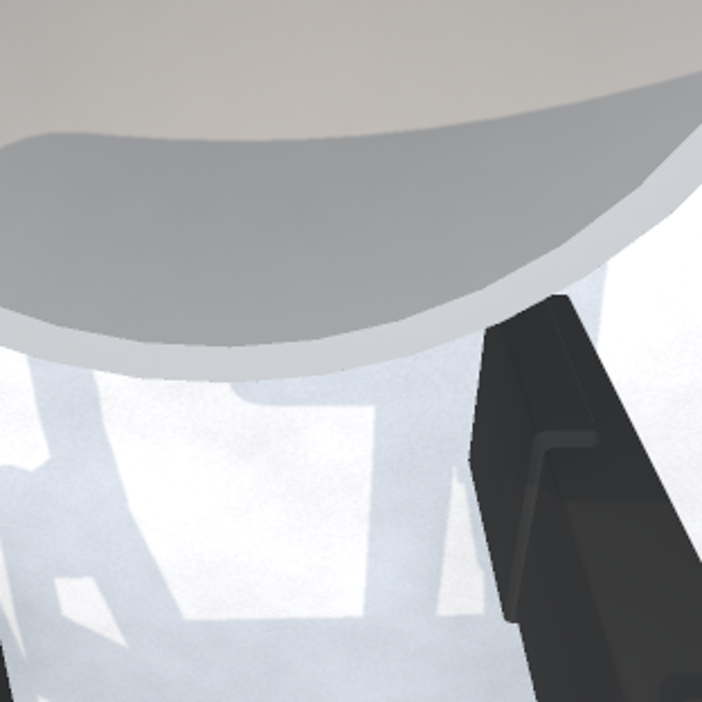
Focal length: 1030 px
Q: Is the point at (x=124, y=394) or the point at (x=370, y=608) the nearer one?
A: point at (x=124, y=394)
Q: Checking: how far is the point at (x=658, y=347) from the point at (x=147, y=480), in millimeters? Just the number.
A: 101
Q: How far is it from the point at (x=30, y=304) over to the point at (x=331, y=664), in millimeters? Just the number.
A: 196
